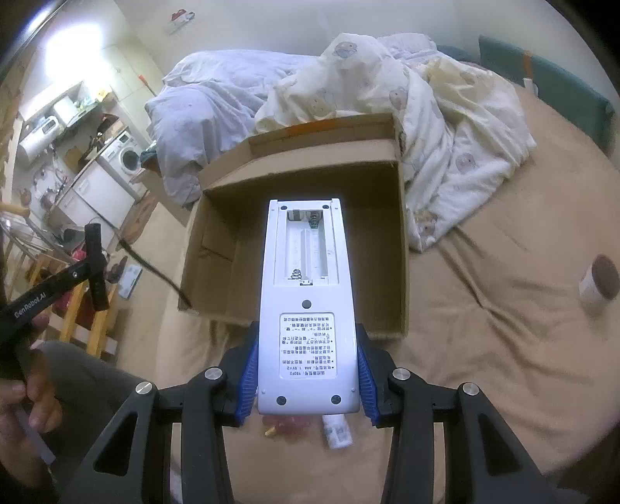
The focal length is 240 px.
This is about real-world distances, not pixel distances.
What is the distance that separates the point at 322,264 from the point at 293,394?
0.064m

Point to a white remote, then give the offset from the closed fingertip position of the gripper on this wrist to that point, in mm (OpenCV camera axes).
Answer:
(306, 310), offset (-2, -18, -23)

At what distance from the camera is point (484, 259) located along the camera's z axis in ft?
0.877

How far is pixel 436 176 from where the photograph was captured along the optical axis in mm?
328

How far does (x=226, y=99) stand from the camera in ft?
1.909

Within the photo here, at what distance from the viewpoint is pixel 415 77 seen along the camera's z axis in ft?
1.051

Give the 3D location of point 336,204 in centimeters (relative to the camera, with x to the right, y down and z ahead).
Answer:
(1.7, -4.0, 14.3)

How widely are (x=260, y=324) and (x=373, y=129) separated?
0.387 metres

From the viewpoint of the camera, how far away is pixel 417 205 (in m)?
0.334

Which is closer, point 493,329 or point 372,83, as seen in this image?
point 493,329

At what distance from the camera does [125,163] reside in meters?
1.973

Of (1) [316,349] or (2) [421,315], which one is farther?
(2) [421,315]

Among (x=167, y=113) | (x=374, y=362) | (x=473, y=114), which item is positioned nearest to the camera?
(x=374, y=362)

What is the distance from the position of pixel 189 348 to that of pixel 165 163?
1.467 ft

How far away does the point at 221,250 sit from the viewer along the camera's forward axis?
36.9 centimetres

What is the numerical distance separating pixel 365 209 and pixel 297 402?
0.296 metres

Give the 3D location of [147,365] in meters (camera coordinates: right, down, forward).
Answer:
(-0.846, 0.502, 0.965)

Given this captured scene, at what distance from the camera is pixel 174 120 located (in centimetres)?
44.6
